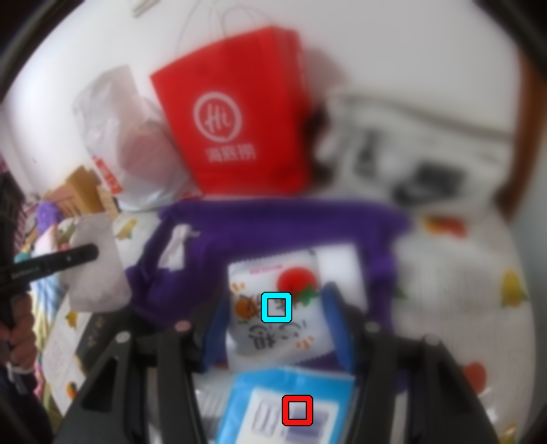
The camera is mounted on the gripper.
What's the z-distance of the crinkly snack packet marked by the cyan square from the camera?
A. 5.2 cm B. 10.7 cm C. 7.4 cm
B.
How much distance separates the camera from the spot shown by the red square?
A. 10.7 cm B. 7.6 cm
A.
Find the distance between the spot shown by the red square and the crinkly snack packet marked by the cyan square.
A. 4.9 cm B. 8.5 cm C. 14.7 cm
B.
